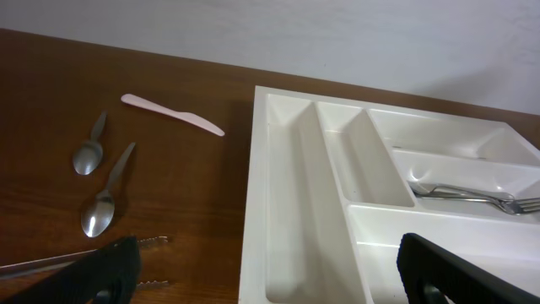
<question>The point at 115,236 or the point at 132,13, which one's closer?</question>
<answer>the point at 115,236</answer>
<question>In this picture, how far from the camera is the point at 340,84? Roughly is fine. Write numbers in words.</question>
<answer>sixty centimetres</answer>
<question>How far does the point at 412,230 lie from the point of view of this shot? Roughly is fine. Write numbers in words.</question>
<answer>twenty-eight centimetres</answer>
<question>Please report the distance between the lens and the point at 226,40. Roughly is fine. Write numbers in words.</question>
<answer>fifty-six centimetres</answer>
<question>How far apart are the point at 115,236 and the point at 226,40 in real space, point to point? Roughly is fine. Write numbers in words.</question>
<answer>forty-four centimetres</answer>
<question>How far off is the point at 194,256 from whoever took this picture? Roughly is fine. Write numbers in words.</question>
<answer>twenty-five centimetres</answer>
<question>Camera-to-point at 165,210 range? Roughly is fine. Write numbers in words.</question>
<answer>twenty-eight centimetres</answer>
<question>Measure the straight-line distance from the point at 165,210 to the point at 340,84. Roughly is fine. Write numbers in words.</question>
<answer>forty-six centimetres</answer>
